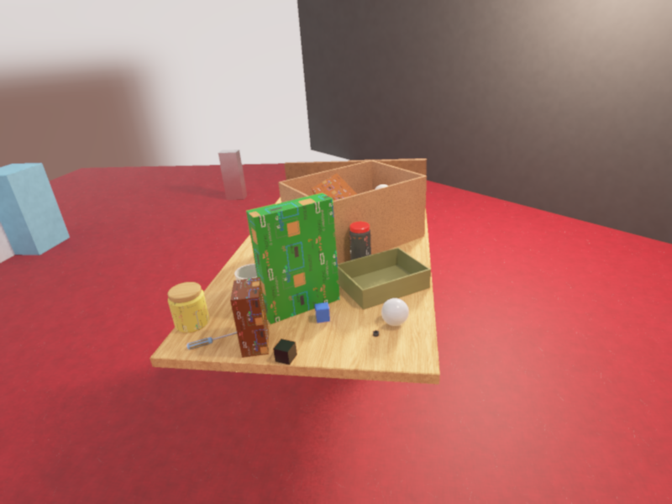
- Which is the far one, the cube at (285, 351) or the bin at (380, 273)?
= bin
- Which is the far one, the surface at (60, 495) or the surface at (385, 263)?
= surface at (60, 495)
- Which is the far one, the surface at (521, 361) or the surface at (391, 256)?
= surface at (521, 361)
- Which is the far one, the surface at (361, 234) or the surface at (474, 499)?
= surface at (474, 499)
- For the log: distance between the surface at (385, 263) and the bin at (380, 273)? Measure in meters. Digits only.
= 0.04
